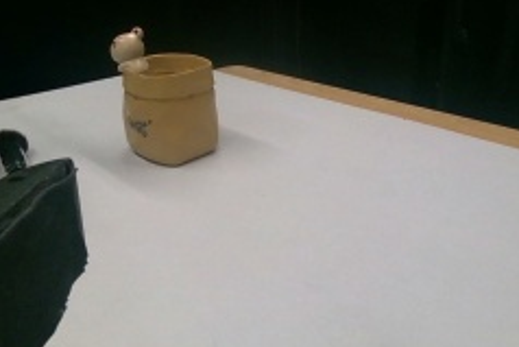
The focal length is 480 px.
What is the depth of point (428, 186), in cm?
34.3
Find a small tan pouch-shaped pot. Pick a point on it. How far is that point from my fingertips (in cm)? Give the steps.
Where the fingertips would meet: at (307, 169), depth ≈ 11.2 cm
Small tan pouch-shaped pot: at (169, 92), depth ≈ 36.5 cm
Ahead = object depth - fingertip depth = 36.5 - 11.2 = 25.3 cm
Right of the fingertips ≈ -8.6 cm
Down from the fingertips ≈ -4.4 cm
Total distance = sqrt(ahead^2 + right^2 + down^2) = sqrt(25.3^2 + (-8.6)^2 + (-4.4)^2) = 27.1 cm
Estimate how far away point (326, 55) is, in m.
1.64
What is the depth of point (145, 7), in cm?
117.0
